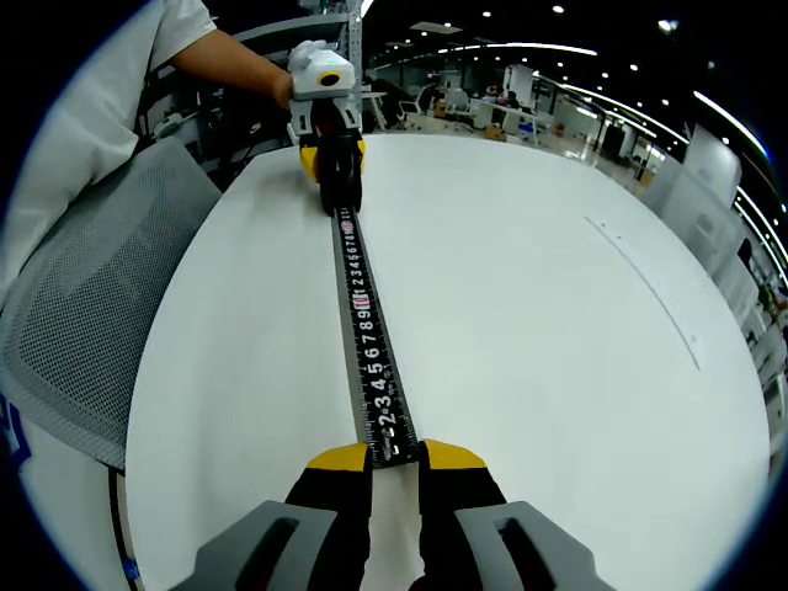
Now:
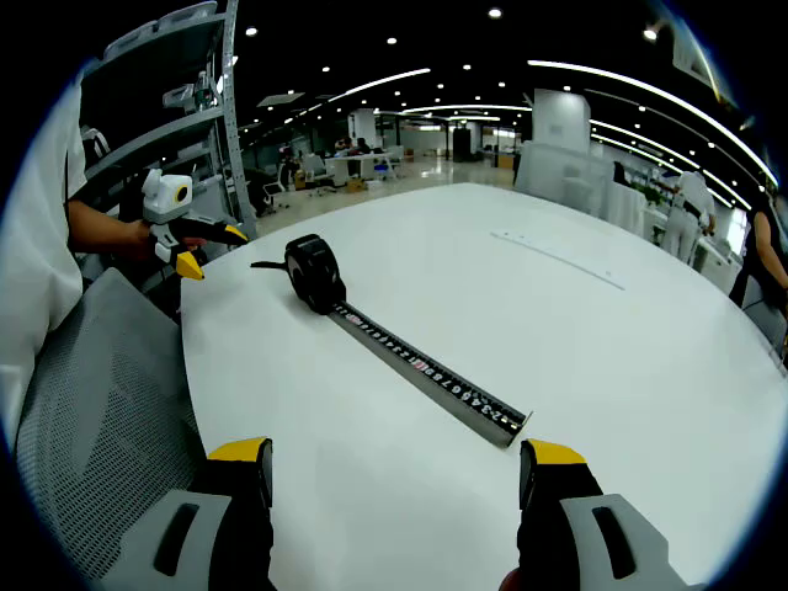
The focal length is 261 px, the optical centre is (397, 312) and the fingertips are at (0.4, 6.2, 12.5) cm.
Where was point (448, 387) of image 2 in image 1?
[366, 344]
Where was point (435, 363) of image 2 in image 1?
[377, 308]
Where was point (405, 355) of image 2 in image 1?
[358, 283]
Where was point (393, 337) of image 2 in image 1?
[364, 260]
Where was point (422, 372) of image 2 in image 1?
[356, 311]
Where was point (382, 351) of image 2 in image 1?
[344, 270]
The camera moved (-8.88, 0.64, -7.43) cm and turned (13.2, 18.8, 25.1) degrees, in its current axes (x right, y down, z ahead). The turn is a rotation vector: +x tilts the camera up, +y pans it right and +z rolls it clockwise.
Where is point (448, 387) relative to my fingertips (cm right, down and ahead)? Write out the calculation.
Match in image 1: (366, 344)
Lens distortion: small
Without the rotation = (366, 344) rotated by (-13.2, -18.8, -25.1) degrees = (304, 445)
Disparity in x = 304 - 448 = -144 px
Pixels from centre = 304 - 397 = -93 px
Depth = (focal length · move right - pixels from centre · move ahead) / disparity = (261 · (-8.88) - (-93) · (-7.43)) / (-144) = (-2317.68 - 690.99) / (-144) = -3008.67 / (-144) = 20.9 cm
Right of the camera ≈ 4.3 cm
Down from the camera ≈ 6.3 cm
Offset = (right, down, depth) - fingertips = (4.3, 6.3, 20.9) - (0.4, 6.2, 12.5) = (3.9, 0.1, 8.4) cm
Between the fingers? no
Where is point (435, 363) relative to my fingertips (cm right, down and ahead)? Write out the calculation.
Match in image 1: (377, 308)
Lens distortion: small
Without the rotation = (377, 308) rotated by (-13.2, -18.8, -25.1) degrees = (300, 400)
Disparity in x = 300 - 435 = -135 px
Pixels from centre = 300 - 397 = -97 px
Depth = (focal length · move right - pixels from centre · move ahead) / disparity = (261 · (-8.88) - (-97) · (-7.43)) / (-135) = (-2317.68 - 720.71) / (-135) = -3038.39 / (-135) = 22.5 cm
Right of the camera ≈ 3.3 cm
Down from the camera ≈ 4.6 cm
Offset = (right, down, depth) - fingertips = (3.3, 4.6, 22.5) - (0.4, 6.2, 12.5) = (2.9, -1.6, 10.0) cm
Between the fingers? no
